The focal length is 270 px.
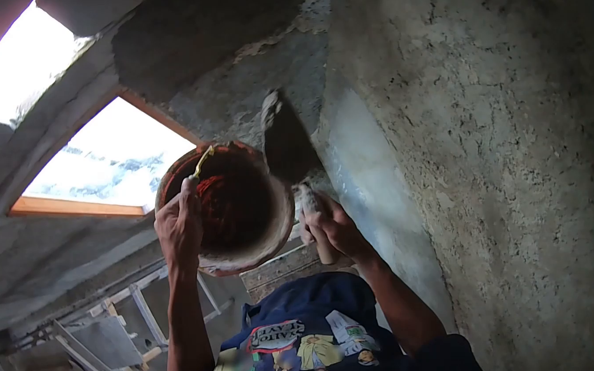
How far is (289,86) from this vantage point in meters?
1.20

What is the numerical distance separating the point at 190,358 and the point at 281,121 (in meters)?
0.40

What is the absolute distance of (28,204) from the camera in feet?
2.22

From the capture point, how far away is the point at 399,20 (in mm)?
512

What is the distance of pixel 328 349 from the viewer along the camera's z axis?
0.29m

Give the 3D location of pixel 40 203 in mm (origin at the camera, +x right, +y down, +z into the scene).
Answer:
(-1059, 60, 753)

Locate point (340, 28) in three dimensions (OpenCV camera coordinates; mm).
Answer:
(163, -527, 802)

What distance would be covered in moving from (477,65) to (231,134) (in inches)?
44.80

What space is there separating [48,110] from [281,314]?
0.75 metres

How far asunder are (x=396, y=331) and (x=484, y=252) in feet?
1.36

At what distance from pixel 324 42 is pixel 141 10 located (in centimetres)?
73.5

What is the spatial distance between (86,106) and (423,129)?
93.1 centimetres

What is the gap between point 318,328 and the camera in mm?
359

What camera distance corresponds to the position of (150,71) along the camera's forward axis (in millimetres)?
616

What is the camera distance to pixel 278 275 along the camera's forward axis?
0.80 metres

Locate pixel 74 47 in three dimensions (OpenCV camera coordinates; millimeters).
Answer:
(-511, -349, 421)

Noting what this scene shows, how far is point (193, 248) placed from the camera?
0.34 m

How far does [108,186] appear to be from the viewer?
118.7cm
